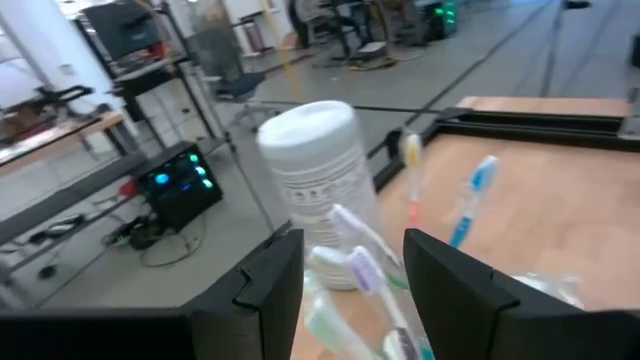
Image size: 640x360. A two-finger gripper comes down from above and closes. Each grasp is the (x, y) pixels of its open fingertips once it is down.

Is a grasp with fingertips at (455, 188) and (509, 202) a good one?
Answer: Yes

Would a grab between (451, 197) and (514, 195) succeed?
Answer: Yes

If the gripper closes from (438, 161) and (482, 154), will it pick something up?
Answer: No

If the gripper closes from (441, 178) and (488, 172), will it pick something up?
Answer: No

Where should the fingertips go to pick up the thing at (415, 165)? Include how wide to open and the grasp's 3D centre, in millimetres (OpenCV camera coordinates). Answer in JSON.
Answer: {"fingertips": [[395, 165], [434, 159]], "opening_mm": 37, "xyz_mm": [90, -20, 316]}

